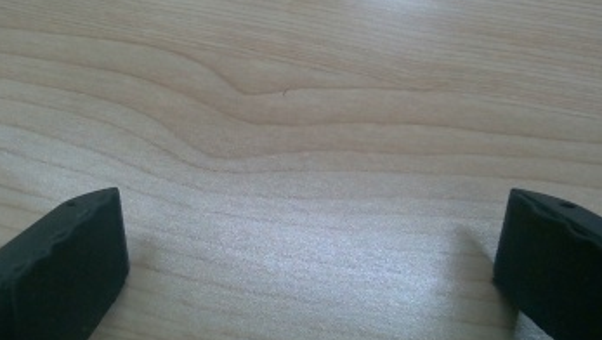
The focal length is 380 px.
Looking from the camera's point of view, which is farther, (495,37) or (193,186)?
(495,37)

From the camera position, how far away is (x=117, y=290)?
3.47 inches

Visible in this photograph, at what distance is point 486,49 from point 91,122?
0.137 metres

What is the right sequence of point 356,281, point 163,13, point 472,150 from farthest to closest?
point 163,13
point 472,150
point 356,281

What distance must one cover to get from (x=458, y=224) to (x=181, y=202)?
0.258 feet

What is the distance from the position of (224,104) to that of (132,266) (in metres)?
0.057

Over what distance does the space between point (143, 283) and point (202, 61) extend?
0.076 m

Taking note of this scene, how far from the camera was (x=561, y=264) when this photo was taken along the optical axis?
2.87 inches

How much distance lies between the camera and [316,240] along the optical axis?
104 mm

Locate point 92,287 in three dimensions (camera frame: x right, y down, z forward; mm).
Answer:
(-40, 22, 68)

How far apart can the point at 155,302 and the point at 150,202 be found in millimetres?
28

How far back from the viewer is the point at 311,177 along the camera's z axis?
0.367ft

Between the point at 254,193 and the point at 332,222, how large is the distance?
0.024 metres

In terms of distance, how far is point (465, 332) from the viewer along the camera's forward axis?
9.5 centimetres

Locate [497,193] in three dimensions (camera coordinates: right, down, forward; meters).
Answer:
(0.057, 0.007, 0.113)

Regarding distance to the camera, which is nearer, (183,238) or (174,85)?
(183,238)

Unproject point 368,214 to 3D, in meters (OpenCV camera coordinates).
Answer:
(0.019, 0.013, 0.108)

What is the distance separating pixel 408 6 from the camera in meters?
0.147

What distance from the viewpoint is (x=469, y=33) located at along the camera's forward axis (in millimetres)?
142

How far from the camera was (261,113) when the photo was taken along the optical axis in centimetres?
12.1

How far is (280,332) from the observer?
0.301 feet

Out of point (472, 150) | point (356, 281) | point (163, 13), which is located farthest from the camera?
point (163, 13)
